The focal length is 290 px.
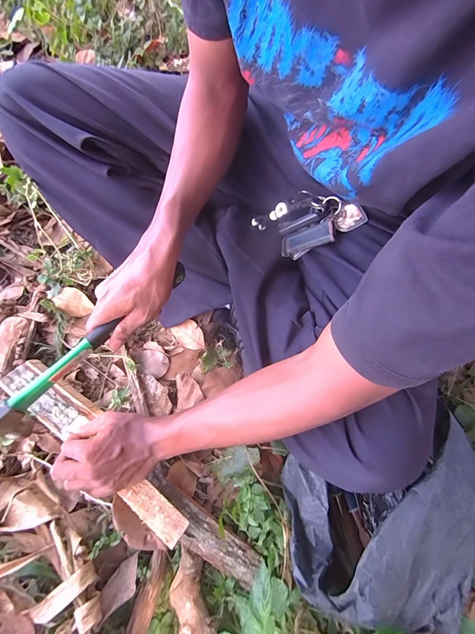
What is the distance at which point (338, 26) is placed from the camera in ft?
0.700

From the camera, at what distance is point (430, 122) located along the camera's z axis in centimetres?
20.7

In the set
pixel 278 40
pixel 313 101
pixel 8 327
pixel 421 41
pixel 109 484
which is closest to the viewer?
pixel 421 41

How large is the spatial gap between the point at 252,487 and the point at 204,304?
0.280 metres

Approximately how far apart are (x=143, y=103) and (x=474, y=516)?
0.620m

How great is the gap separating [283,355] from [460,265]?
207 mm

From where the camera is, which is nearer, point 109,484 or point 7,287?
point 109,484

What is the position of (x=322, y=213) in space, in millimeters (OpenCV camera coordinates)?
(112, -136, 386)

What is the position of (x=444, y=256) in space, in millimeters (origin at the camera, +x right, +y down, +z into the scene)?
(112, -33, 159)

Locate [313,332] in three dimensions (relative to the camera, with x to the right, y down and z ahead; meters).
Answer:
(0.085, 0.018, 0.328)

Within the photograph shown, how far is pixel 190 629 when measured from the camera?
1.138 ft

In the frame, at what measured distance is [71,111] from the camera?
1.185 feet

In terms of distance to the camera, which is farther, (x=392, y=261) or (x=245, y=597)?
(x=245, y=597)

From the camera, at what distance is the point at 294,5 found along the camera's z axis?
213 mm

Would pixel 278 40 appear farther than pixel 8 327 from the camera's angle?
No

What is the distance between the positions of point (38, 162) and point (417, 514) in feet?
1.941

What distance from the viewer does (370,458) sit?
25.4 cm

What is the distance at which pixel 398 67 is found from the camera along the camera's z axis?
19.0 cm

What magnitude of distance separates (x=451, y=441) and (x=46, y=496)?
1.694ft

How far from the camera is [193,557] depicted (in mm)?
389

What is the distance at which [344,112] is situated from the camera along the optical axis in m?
0.247

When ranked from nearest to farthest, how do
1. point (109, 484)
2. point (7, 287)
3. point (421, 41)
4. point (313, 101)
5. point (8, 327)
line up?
point (421, 41) < point (313, 101) < point (109, 484) < point (8, 327) < point (7, 287)

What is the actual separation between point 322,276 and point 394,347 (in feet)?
0.644
